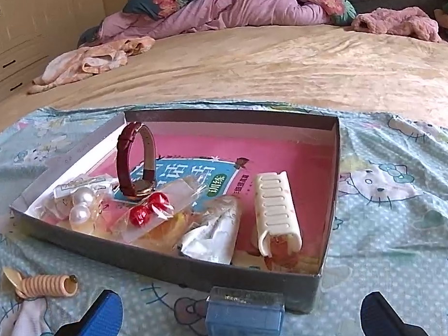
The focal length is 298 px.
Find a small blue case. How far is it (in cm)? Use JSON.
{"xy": [244, 318], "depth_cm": 15.6}
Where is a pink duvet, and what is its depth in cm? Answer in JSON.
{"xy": [244, 3], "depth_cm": 117.3}
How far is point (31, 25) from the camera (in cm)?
158.2
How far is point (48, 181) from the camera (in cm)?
29.0
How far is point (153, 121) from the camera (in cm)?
39.1
